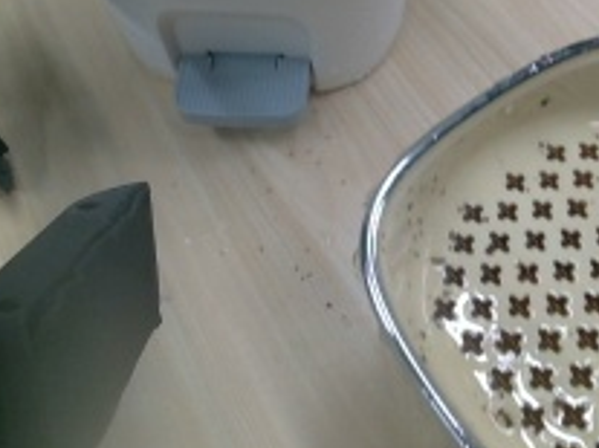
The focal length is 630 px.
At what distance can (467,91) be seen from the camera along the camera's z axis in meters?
0.34

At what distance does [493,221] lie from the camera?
199 mm

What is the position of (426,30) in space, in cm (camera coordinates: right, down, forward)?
(7.6, -11.5, 36.2)

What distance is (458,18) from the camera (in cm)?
36.3

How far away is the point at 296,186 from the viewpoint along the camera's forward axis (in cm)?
32.7

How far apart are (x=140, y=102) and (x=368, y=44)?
133mm

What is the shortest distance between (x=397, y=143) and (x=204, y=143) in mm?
105

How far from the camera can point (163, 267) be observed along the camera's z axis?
1.035 feet

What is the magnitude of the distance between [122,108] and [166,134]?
1.28 inches

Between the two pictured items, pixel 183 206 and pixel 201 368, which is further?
pixel 183 206

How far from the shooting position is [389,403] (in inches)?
11.00

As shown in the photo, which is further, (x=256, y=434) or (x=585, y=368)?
(x=256, y=434)

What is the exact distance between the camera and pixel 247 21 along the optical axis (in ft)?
0.97

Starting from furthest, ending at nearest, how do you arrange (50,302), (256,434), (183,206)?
1. (183,206)
2. (256,434)
3. (50,302)

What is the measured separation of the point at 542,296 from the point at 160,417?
178 millimetres

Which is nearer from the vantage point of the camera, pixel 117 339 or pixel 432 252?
pixel 117 339

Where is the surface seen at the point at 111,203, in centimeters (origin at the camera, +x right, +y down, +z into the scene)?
(-2.6, -0.3, 8.9)

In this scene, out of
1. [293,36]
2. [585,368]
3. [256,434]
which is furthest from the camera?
[293,36]

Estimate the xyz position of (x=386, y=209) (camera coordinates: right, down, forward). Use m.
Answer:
(0.024, -0.004, 0.175)

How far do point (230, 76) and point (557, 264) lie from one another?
19.6cm

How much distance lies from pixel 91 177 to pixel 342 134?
136 millimetres

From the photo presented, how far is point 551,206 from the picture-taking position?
0.20 meters

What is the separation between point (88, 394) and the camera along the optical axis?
7.8cm
